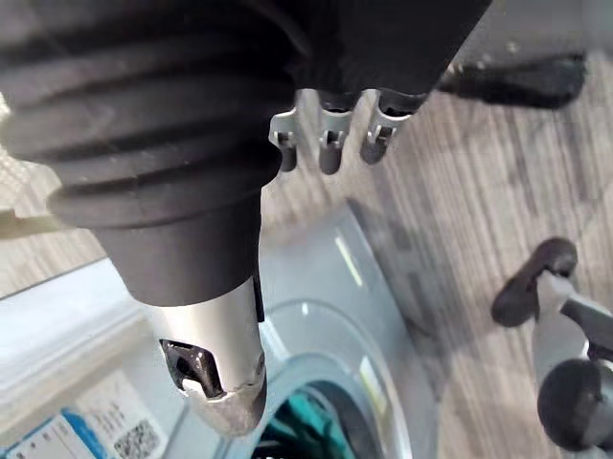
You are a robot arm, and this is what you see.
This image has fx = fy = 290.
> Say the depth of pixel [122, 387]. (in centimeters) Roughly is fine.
Approximately 18 centimeters
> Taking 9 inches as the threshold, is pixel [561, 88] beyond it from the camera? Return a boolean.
True
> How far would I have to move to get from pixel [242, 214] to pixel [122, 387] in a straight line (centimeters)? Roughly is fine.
Approximately 19 centimeters
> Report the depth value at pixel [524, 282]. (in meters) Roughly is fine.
Approximately 0.52 meters
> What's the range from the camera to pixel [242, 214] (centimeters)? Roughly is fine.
Approximately 6 centimeters
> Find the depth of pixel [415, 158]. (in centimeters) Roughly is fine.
Approximately 53 centimeters
